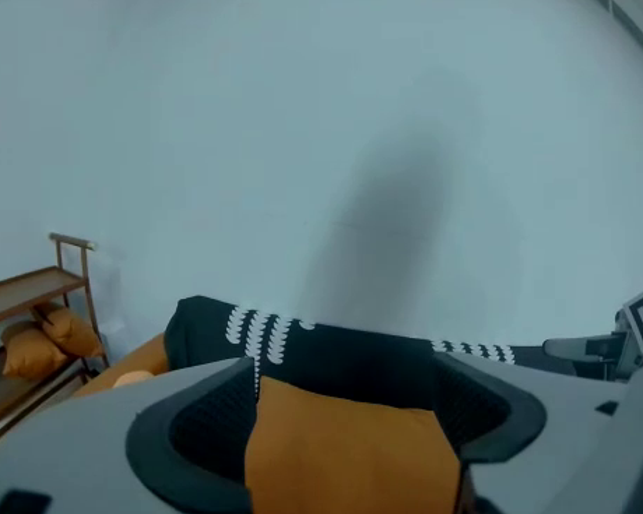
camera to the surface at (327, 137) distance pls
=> 0.504 m.
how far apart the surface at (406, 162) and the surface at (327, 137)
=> ~0.214 m
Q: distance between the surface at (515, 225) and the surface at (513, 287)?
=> That's roughly 0.192 m.
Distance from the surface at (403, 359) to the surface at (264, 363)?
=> Roughly 0.373 m.
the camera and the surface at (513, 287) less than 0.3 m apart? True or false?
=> False.
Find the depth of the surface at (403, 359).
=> 0.507 m or so.
